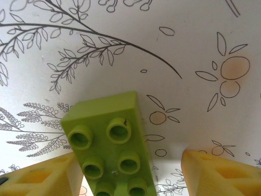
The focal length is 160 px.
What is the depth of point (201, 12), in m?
0.064
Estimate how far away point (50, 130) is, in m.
0.088
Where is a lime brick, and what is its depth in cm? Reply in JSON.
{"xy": [110, 139], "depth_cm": 6.4}
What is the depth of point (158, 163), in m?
0.094
